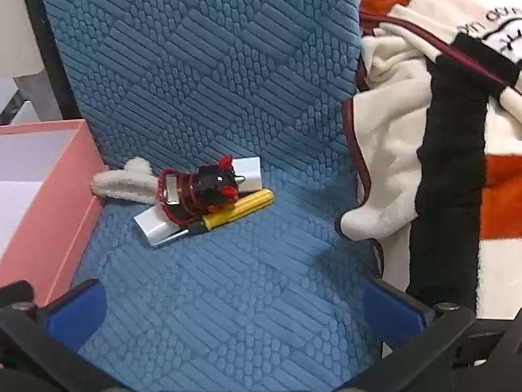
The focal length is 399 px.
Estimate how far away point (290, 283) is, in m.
0.434
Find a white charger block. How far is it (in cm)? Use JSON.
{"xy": [160, 227], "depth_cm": 51.0}
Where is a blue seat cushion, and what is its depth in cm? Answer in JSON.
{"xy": [229, 285], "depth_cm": 44.3}
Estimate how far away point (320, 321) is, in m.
0.395
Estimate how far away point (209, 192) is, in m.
0.502
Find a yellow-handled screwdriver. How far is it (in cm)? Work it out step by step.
Location: (234, 210)
Edges: (156, 244), (273, 193)
Size in pixels = sqrt((273 - 156)^2 + (244 - 193)^2) = 128 px
Physical size: about 16.5 cm
Depth = focal length * physical size / size in pixels = 399 * 16.5 / 128 = 51.4 cm
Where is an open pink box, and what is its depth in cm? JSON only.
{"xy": [56, 210], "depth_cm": 48.1}
